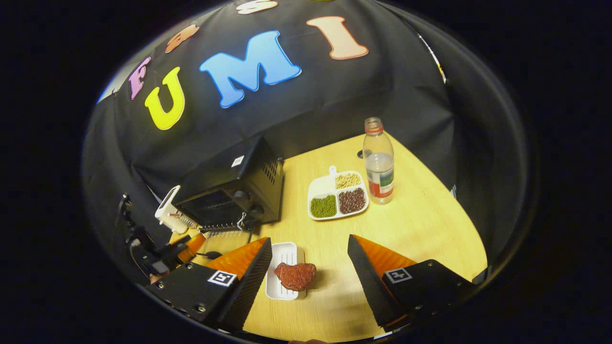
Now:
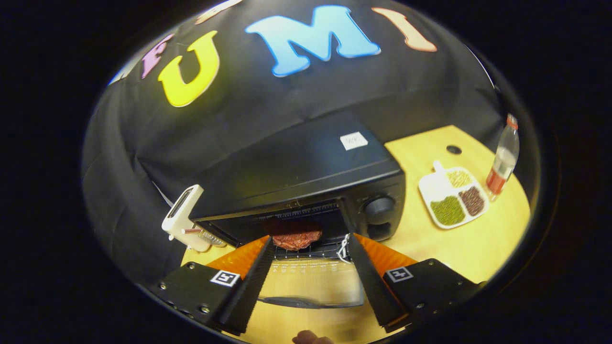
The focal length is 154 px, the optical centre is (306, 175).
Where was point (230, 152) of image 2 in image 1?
[200, 161]
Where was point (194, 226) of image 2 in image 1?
[177, 212]
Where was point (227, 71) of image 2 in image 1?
[191, 104]
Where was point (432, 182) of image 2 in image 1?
[321, 183]
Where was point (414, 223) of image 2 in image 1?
[298, 213]
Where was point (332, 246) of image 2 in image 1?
[238, 220]
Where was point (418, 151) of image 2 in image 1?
[330, 157]
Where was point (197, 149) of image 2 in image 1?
[179, 159]
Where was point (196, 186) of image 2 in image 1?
[178, 186]
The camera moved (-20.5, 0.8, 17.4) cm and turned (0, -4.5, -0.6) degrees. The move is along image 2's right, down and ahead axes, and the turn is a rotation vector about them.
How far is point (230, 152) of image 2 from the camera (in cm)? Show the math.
In image 1: (200, 161)
Lens distortion: too large to triangulate
Depth by eye ≈ 48.2 cm
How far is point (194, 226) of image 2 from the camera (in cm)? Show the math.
In image 1: (177, 212)
Lens distortion: too large to triangulate
Depth by eye ≈ 36.5 cm
